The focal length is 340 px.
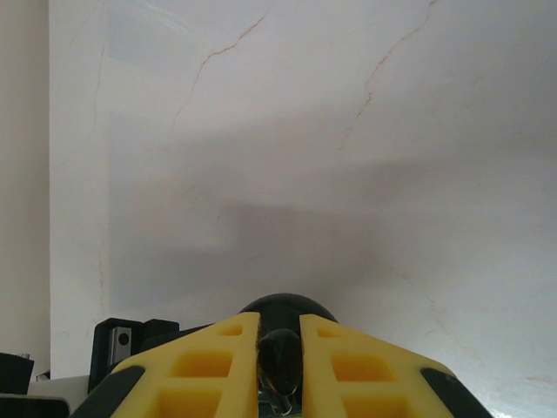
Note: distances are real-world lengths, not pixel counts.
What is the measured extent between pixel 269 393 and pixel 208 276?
190 mm

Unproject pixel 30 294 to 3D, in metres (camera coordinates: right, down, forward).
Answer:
(-0.422, 0.147, 0.581)

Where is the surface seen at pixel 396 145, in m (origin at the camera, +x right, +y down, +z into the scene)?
(0.062, -0.033, 0.177)

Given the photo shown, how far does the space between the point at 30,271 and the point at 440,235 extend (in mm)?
659

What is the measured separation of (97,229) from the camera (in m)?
0.421

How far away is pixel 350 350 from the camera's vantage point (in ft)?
0.231

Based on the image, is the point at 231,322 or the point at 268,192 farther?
the point at 268,192

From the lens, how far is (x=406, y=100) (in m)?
0.174

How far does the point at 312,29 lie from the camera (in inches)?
8.30

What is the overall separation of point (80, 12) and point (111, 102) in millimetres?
172

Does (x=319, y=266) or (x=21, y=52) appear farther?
(x=21, y=52)

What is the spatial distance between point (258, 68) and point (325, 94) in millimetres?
64

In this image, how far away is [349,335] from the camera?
7.7cm

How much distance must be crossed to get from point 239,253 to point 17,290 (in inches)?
20.62

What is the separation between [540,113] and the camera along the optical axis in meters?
0.138

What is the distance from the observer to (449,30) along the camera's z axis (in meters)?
0.160

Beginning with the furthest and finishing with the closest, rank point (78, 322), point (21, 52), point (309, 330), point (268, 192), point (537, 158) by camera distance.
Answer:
point (21, 52) → point (78, 322) → point (268, 192) → point (537, 158) → point (309, 330)

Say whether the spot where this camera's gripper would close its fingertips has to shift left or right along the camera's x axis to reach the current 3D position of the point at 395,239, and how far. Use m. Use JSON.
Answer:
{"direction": "right", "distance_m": 0.060}

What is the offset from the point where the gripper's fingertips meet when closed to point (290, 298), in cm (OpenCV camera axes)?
(0.4, 0.0, 3.3)

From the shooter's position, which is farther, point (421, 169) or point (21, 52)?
point (21, 52)

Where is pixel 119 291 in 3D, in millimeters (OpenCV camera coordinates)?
(-176, 92, 382)

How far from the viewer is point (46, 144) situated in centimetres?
59.9

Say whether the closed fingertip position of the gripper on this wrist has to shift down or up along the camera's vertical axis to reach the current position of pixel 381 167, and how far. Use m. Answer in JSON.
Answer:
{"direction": "up", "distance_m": 0.056}

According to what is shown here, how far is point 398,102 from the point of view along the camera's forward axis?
0.176 m

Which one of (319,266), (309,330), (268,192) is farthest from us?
(268,192)

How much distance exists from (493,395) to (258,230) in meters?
0.157

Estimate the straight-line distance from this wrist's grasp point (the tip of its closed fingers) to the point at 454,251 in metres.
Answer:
0.106
